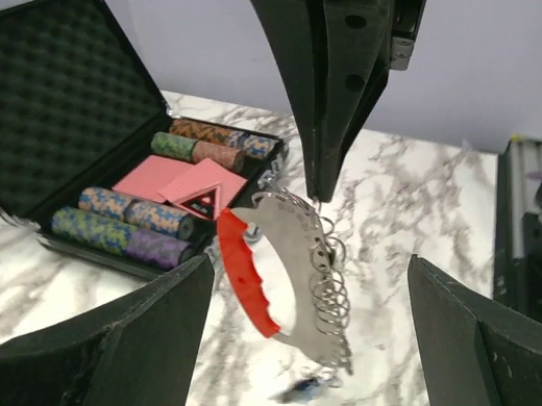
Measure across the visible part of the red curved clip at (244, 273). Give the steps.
Real span ≈ 1.9 cm
Opposite edges: (229, 278), (255, 270)
Span in pixels = √((255 − 229)² + (278 − 270)²) = 27 px
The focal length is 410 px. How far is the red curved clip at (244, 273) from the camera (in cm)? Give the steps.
Distance = focal length × real span / span in pixels = 410 × 1.9 / 27 = 28.9 cm
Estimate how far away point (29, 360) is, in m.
0.060
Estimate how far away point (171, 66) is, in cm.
83.0
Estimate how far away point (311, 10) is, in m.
0.141
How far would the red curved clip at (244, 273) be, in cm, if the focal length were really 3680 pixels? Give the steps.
Distance = focal length × real span / span in pixels = 3680 × 1.9 / 27 = 259.0 cm
